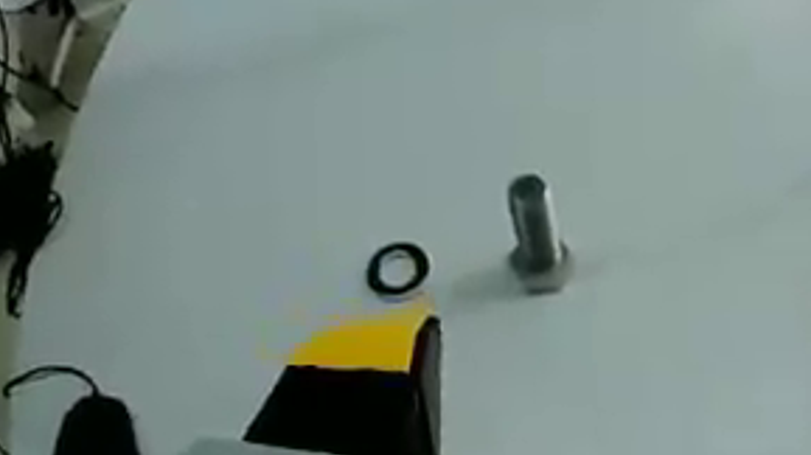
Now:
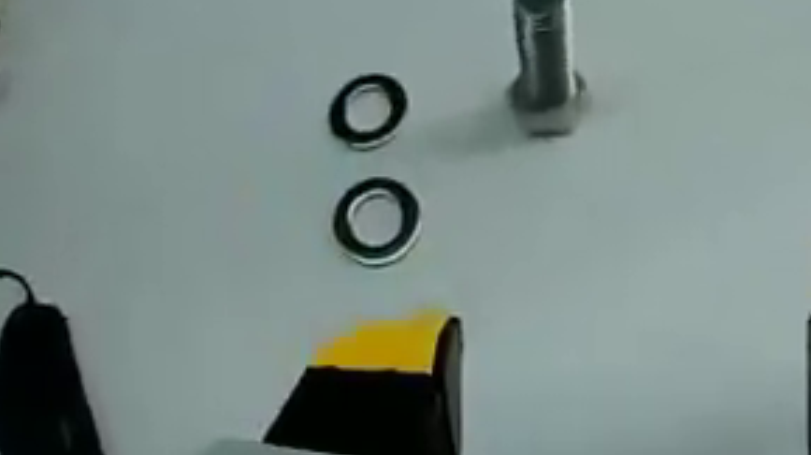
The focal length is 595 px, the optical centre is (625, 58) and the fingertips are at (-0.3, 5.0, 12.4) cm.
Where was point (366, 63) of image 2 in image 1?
[391, 232]
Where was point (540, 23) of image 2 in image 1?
[528, 207]
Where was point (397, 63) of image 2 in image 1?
[419, 233]
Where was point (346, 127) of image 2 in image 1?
[380, 283]
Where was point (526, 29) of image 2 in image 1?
[518, 211]
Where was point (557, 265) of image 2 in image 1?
[548, 393]
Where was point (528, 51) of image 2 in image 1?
[521, 228]
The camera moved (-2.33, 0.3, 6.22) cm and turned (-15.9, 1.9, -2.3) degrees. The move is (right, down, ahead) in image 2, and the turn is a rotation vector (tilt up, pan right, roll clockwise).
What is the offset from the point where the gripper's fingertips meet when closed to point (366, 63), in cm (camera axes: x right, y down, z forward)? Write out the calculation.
Same point in image 1: (391, 232)
Lens distortion: too large to triangulate
Depth ≈ 24.9 cm
Right of the camera ≈ -11.6 cm
Down from the camera ≈ 0.2 cm
From the fingertips = (right, down, depth) - fingertips = (-11.6, 0.2, 24.9) - (-0.3, 5.0, 12.4) = (-11.3, -4.8, 12.5) cm
Between the fingers? no
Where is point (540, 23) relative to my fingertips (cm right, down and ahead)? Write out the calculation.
Same point in image 1: (528, 207)
Lens distortion: too large to triangulate
Depth ≈ 19.1 cm
Right of the camera = (x - centre x) × depth / focal length = (540 - 625) × 19.1 / 595 = -2.7 cm
Down from the camera = (y - centre y) × depth / focal length = (23 - 58) × 19.1 / 595 = -1.1 cm
From the fingertips = (right, down, depth) - fingertips = (-2.7, -1.1, 19.1) - (-0.3, 5.0, 12.4) = (-2.4, -6.1, 6.7) cm
Between the fingers? no
